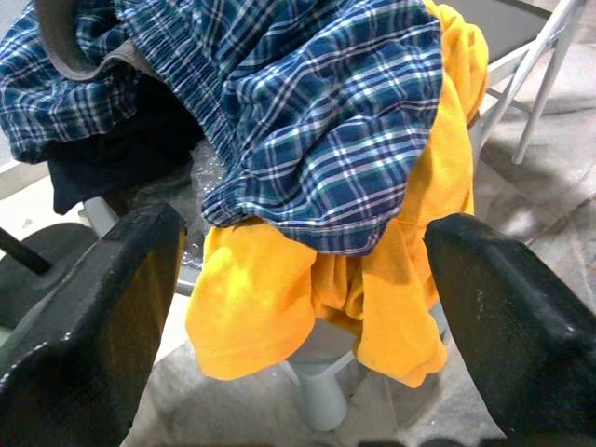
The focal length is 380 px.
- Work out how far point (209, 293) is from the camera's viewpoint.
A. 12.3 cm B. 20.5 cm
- B. 20.5 cm
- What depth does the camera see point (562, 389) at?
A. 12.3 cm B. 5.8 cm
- B. 5.8 cm
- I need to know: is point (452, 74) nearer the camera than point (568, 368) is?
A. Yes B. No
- B. No
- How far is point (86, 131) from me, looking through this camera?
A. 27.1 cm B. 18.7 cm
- A. 27.1 cm
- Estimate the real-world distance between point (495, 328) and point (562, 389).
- 1.5 cm.
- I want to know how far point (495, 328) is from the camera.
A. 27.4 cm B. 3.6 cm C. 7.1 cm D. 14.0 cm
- C. 7.1 cm
